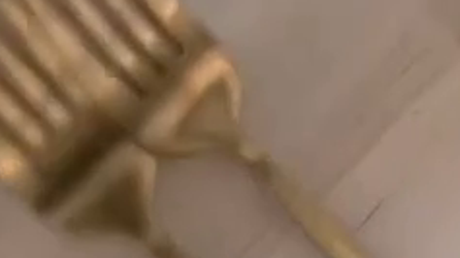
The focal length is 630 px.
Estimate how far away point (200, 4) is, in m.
0.133
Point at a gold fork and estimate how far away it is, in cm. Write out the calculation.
Location: (41, 51)
Edges: (1, 177), (180, 14)
Size in the image = √((180 - 1)² + (177 - 14)²) = 242 px
True size ≈ 4.9 cm
Depth = focal length × true size / size in the image = 630 × 4.9 / 242 = 12.8 cm
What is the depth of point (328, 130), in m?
0.153
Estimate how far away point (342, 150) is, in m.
0.156
